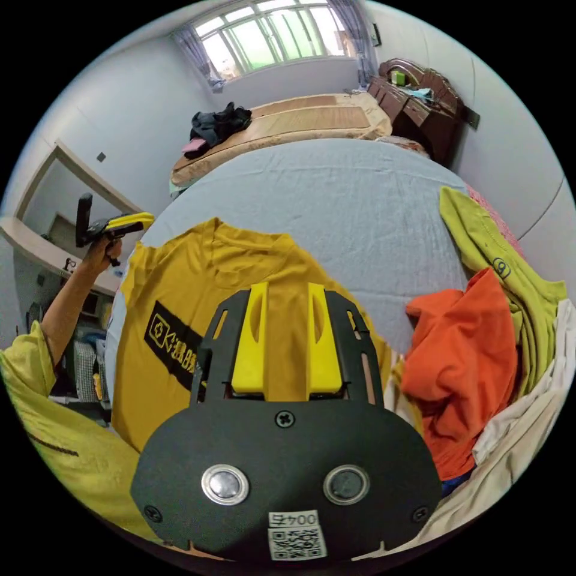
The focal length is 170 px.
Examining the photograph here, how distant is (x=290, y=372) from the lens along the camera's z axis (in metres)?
0.211

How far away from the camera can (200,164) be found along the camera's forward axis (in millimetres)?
1136

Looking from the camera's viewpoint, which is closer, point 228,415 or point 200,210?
point 228,415

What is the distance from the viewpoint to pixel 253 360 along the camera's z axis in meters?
0.069

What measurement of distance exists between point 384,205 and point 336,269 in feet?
0.522

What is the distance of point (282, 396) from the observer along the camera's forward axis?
0.204 meters

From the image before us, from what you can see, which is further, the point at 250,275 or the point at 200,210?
the point at 200,210

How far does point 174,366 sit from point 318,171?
50.7 centimetres

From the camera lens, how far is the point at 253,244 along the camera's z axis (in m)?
0.286

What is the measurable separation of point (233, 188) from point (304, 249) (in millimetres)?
283

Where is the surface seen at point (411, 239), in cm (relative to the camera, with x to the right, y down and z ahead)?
(19.7, -8.6, 22.1)

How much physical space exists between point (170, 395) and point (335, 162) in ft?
2.038

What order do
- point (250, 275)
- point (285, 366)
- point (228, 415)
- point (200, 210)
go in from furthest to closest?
point (200, 210) > point (250, 275) > point (285, 366) > point (228, 415)

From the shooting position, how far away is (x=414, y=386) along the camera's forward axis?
10.4 cm

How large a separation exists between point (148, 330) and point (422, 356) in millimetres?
491

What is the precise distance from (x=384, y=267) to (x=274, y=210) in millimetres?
227

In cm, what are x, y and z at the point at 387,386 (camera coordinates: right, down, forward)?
(11.5, 11.0, 15.8)

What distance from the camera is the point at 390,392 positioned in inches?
6.07

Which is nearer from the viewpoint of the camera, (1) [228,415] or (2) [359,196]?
(1) [228,415]

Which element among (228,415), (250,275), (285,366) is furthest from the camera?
(250,275)

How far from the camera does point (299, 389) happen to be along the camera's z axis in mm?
202

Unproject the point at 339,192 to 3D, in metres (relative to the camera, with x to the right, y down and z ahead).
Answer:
(0.096, -0.193, 0.283)

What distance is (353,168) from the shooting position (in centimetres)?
29.6
